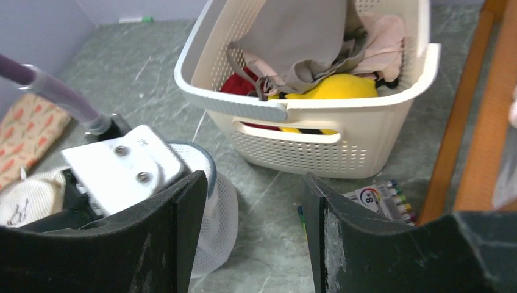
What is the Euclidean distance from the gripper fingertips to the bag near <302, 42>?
Around 28.4 cm.
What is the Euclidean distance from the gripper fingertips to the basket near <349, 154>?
Around 19.2 cm.
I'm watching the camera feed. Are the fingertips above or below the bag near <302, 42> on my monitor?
Below.
